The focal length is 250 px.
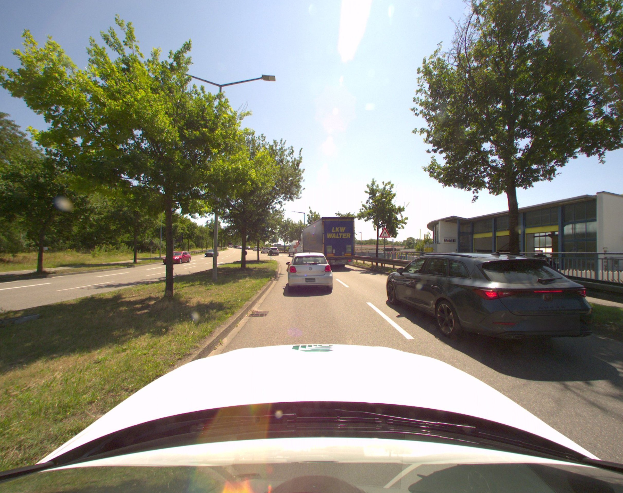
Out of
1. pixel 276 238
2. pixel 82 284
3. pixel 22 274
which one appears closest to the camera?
pixel 82 284

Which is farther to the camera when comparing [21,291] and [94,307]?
[21,291]

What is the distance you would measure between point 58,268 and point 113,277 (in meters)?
10.3

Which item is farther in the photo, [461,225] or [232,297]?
[461,225]

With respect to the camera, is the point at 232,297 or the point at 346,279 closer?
the point at 232,297

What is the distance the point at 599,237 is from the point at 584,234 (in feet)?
3.30

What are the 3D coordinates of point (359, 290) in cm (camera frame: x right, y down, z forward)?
(180, 162, 936)

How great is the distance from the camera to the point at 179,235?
39.6 metres

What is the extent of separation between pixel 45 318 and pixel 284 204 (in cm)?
1652

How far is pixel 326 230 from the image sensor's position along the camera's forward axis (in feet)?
63.0

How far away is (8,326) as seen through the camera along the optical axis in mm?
4742

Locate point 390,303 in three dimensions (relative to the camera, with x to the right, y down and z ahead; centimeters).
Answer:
(222, 158, 702)

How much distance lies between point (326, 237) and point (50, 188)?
69.3ft

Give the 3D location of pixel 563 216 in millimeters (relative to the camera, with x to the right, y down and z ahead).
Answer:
(19742, -2311, 19782)

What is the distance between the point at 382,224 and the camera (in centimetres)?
1882

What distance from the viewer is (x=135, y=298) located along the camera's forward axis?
770 centimetres

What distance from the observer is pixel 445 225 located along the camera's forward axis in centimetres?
3122

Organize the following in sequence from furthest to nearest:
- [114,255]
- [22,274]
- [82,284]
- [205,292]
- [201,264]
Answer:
[114,255]
[201,264]
[22,274]
[82,284]
[205,292]

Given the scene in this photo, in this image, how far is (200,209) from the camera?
9.39m

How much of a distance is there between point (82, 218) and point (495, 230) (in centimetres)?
3737

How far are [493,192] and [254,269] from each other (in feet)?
45.5

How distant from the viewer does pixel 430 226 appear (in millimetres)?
35908

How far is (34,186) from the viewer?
15.9 meters
